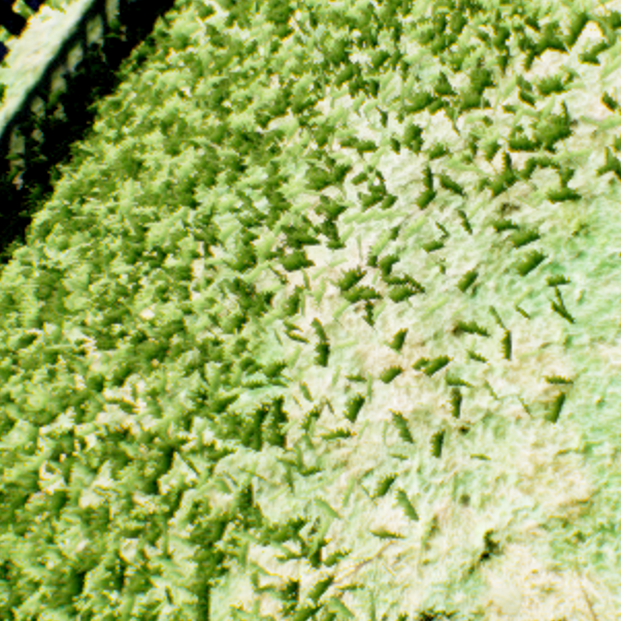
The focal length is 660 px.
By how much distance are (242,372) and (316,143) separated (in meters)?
0.98

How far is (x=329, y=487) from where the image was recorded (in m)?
2.20

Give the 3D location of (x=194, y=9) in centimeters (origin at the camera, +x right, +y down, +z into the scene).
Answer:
(-63, -169, 357)

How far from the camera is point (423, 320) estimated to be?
2228 mm

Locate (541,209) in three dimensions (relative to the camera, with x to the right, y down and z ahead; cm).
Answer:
(79, -35, 214)

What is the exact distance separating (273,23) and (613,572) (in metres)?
2.70

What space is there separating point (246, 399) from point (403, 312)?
67cm

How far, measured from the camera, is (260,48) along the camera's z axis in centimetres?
320

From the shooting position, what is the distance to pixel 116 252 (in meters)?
3.07

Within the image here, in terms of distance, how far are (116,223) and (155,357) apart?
2.51 ft

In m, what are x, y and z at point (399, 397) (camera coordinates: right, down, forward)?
(0.30, 0.27, 2.18)

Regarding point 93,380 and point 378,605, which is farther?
point 93,380

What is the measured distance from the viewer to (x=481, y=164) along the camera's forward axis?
2.32 metres

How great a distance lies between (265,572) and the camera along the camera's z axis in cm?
218

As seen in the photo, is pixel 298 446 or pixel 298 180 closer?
pixel 298 446

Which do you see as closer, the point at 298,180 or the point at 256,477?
the point at 256,477

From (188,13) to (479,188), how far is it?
7.07 feet

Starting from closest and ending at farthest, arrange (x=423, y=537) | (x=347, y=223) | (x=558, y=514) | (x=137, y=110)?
(x=558, y=514) < (x=423, y=537) < (x=347, y=223) < (x=137, y=110)

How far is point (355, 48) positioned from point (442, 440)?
1.79 meters

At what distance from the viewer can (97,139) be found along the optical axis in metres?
3.48

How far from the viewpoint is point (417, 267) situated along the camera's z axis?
91.0 inches

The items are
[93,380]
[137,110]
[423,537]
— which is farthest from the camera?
[137,110]

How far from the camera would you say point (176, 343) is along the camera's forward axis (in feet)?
8.77
